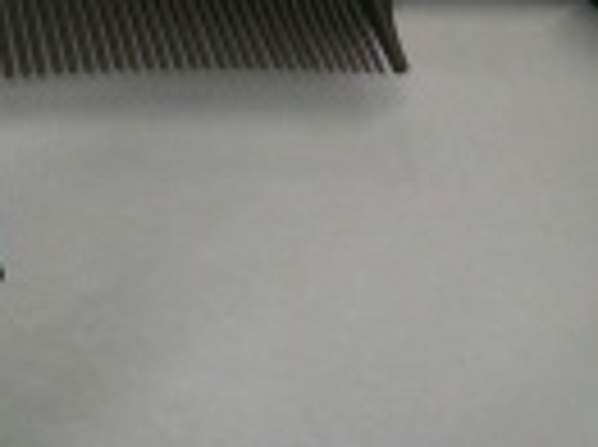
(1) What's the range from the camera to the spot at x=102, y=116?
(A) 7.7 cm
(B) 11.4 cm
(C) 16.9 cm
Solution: C
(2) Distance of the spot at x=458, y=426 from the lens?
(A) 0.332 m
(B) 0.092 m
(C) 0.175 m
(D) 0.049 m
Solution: C
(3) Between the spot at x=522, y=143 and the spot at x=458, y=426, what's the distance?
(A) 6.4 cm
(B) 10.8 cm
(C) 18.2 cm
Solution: A
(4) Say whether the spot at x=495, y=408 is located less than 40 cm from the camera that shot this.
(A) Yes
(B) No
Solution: A
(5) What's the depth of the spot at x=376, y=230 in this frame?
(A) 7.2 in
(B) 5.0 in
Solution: A
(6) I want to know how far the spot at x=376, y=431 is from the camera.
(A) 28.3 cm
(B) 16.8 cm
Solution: B
